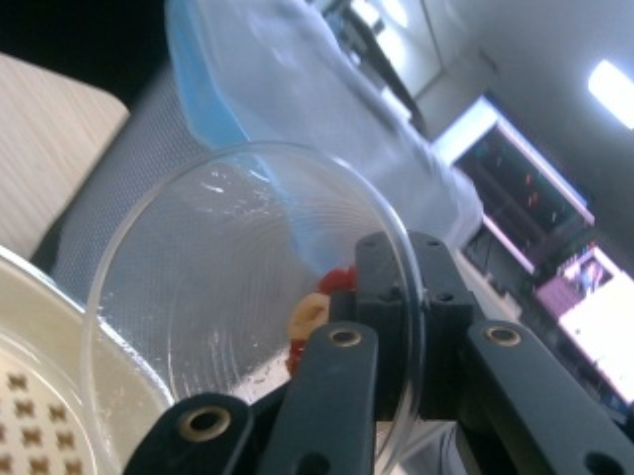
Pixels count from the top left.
In camera coordinates, the spot at pixel (197,301) has a depth of 0.15 metres.
The spot at pixel (193,258) is at a depth of 0.15 metres.
Weighing the spot at pixel (335,353) against the spot at pixel (480,137) for camera distance, the nearer is the spot at pixel (335,353).
The camera is separated from the spot at pixel (583,30) by 2.41 metres.
The depth of the spot at pixel (514,169) is 1.66 metres.
The spot at pixel (601,212) lies at roughly 3.26 metres from the camera.
The actual distance between the spot at pixel (583,30) and the spot at pixel (197,301) is close to 3.05 metres.
The spot at pixel (193,258) and the spot at pixel (601,212) are 3.89 metres apart.
